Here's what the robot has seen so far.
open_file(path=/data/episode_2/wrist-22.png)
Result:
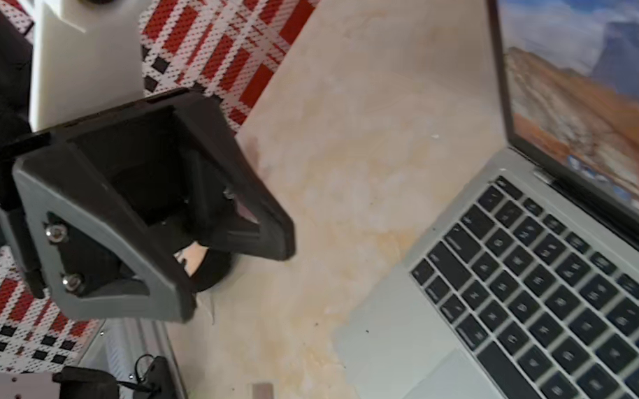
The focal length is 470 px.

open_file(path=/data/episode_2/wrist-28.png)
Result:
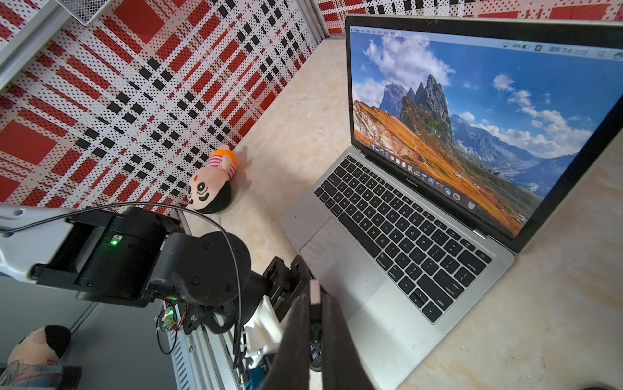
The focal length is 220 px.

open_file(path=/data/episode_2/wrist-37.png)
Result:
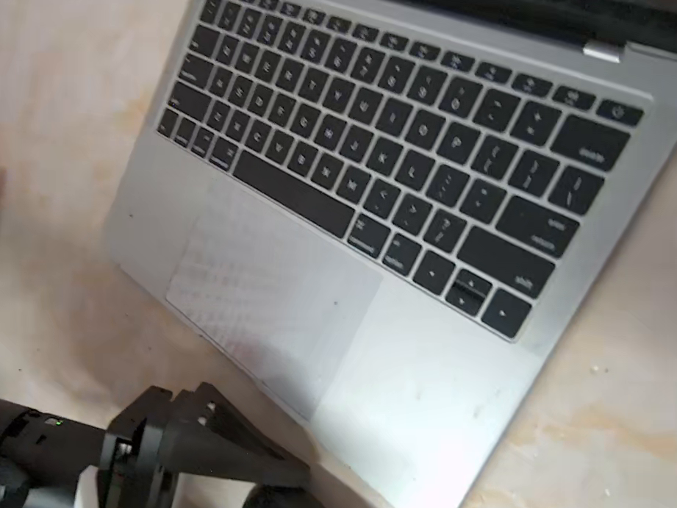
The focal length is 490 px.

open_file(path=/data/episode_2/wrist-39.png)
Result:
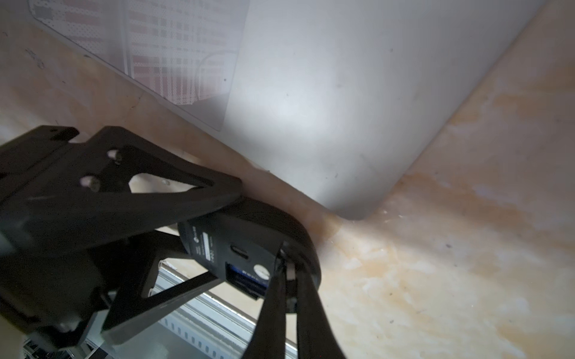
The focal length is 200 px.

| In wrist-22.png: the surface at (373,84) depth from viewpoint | 53.3cm |
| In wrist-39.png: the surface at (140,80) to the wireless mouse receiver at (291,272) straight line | 13.3cm |
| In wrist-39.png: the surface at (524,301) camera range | 9.9cm |
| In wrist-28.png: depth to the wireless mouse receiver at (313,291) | 9.5cm |
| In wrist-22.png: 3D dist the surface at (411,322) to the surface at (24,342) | 68.0cm |
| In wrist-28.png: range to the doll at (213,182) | 53.4cm |
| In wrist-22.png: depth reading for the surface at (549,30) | 27.3cm |
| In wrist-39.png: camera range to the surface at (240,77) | 9.3cm |
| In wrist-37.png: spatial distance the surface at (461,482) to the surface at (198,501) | 17.2cm |
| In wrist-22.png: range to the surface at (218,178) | 21.2cm |
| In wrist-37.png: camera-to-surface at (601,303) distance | 21.8cm |
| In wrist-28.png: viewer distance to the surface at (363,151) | 42.9cm |
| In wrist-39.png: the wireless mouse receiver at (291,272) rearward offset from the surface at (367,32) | 2.3cm |
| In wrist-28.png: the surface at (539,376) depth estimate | 21.0cm |
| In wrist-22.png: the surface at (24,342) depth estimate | 73.7cm |
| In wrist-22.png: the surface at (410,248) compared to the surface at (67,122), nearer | the surface at (67,122) |
